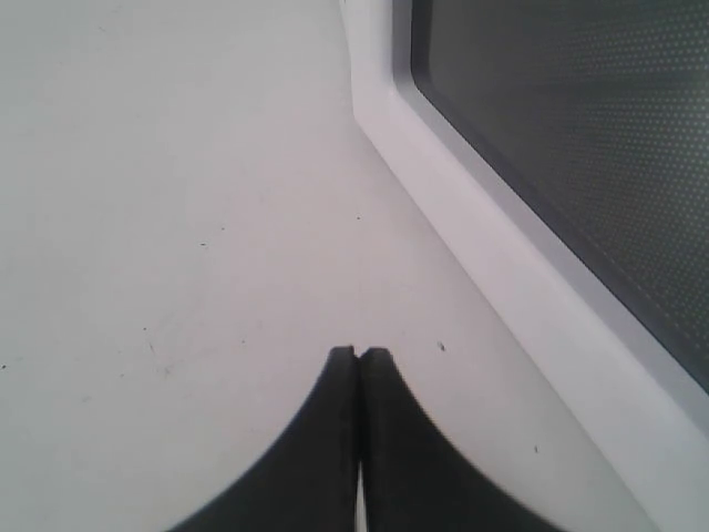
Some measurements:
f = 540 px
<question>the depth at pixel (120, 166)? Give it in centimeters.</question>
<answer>36.1</answer>
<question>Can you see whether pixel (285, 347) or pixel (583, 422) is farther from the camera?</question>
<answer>pixel (285, 347)</answer>
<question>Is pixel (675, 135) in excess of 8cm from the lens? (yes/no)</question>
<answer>yes</answer>
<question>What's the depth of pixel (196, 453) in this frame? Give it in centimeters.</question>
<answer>21.9</answer>
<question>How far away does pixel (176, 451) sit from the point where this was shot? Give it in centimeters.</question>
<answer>22.0</answer>
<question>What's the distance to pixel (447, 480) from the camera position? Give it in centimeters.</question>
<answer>7.0</answer>
